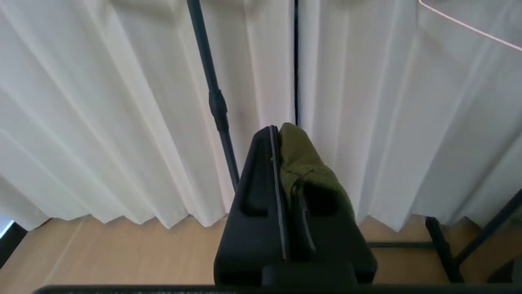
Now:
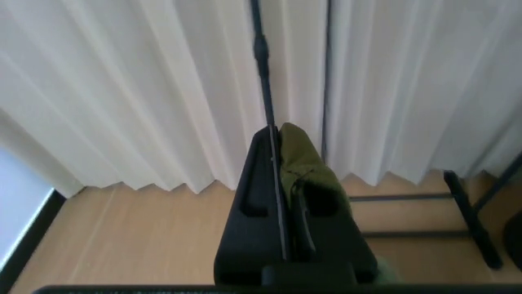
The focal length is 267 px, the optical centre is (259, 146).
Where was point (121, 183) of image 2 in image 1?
[89, 215]
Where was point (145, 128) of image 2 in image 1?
[111, 164]
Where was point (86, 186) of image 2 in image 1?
[51, 218]
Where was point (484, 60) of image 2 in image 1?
[460, 114]
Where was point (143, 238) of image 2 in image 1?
[105, 278]
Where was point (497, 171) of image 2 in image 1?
[481, 219]
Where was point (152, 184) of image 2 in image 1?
[123, 217]
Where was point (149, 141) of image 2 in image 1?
[116, 177]
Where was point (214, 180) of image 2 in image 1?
[188, 214]
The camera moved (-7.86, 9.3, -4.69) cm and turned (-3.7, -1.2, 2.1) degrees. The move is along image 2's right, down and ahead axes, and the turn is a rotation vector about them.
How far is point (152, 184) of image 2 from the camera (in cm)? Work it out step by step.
Match in image 1: (123, 217)
Lens distortion: small
Corrected for the turn = (123, 217) rotated by (3.7, 1.2, -2.1) degrees = (134, 203)
Disparity in y = 203 - 184 = 19 px
Pixels from centre = 203 - 146 = 57 px
Depth = (focal length * move down - pixels from centre * move ahead) / disparity = (267 * 9.3 - 57 * (-4.69)) / 19 = (2483.1 - (-267.33)) / 19 = 2750.43 / 19 = 144.8 cm
